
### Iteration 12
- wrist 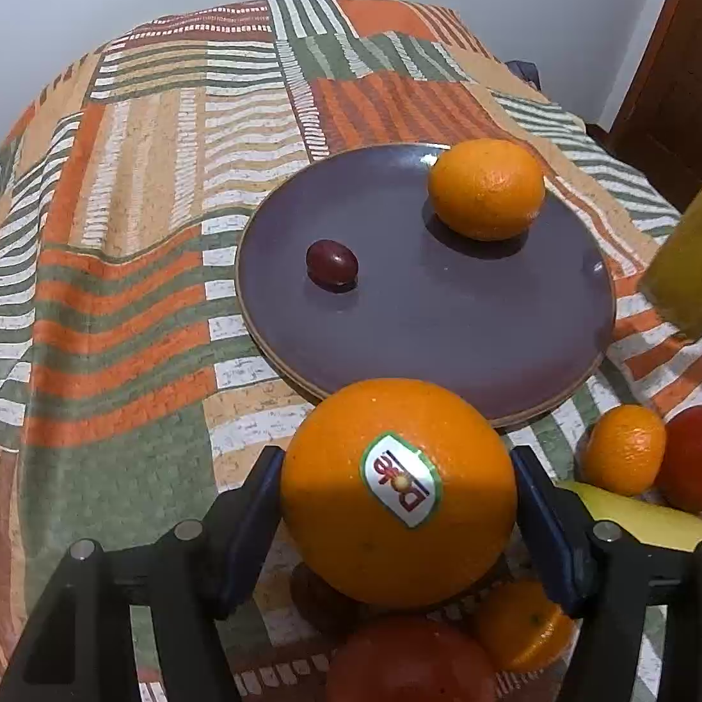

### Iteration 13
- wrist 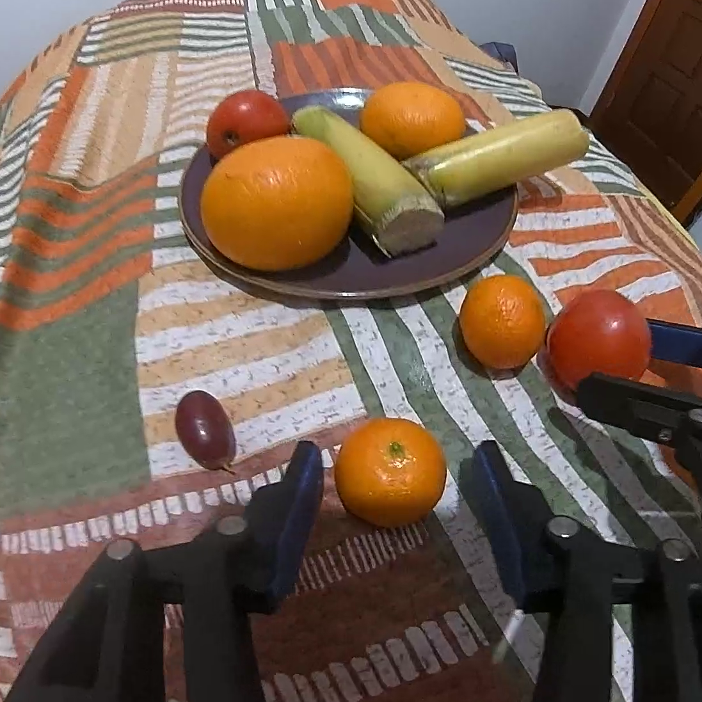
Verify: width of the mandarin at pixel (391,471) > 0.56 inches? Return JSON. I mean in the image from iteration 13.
{"result": true}
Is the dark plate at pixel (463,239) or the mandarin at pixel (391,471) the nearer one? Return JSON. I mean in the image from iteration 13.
{"result": "mandarin"}
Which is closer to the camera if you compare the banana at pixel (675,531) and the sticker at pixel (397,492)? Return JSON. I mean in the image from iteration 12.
{"result": "sticker"}
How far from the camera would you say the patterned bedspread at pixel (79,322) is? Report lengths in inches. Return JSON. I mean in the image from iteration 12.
{"result_in": 6.1}
